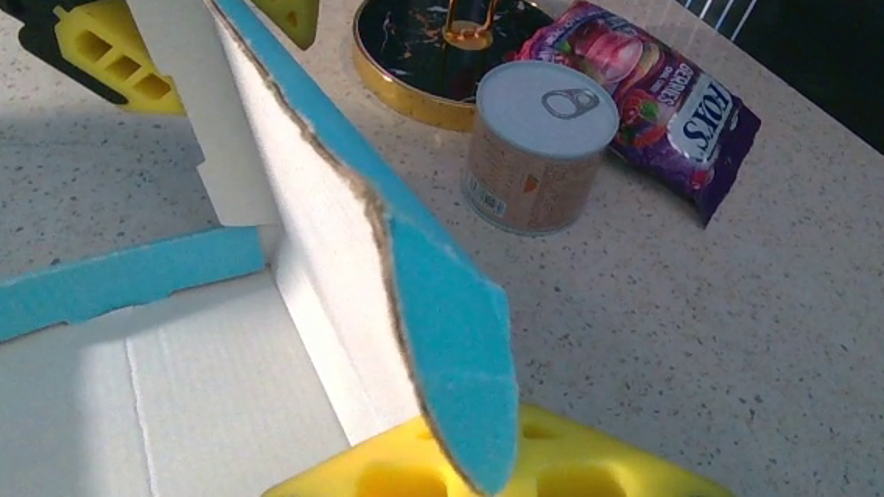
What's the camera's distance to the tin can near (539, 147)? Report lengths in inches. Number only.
11.6

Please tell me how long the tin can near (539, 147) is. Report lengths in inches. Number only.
3.8

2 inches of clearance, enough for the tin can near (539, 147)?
No

